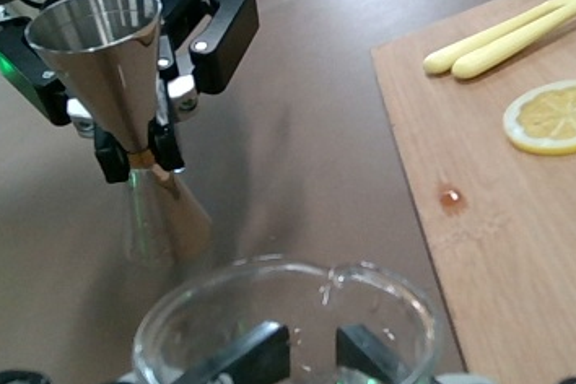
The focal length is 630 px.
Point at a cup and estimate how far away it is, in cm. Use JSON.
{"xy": [285, 370], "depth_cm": 14.7}
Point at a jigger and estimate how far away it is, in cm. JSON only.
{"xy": [113, 70], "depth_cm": 21.7}
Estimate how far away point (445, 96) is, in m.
0.365
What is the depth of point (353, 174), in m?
0.365
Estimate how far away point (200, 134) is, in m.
0.503
